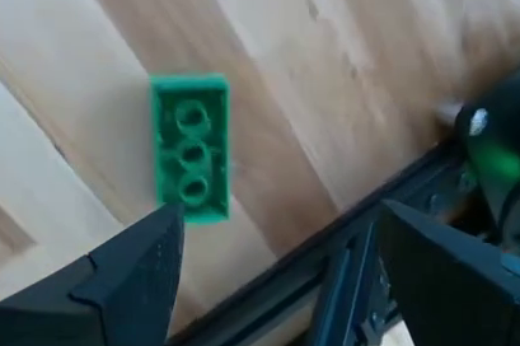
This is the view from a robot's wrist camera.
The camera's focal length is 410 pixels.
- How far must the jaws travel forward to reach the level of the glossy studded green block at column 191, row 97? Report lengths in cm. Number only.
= 7.8
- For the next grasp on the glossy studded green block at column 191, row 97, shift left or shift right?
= left
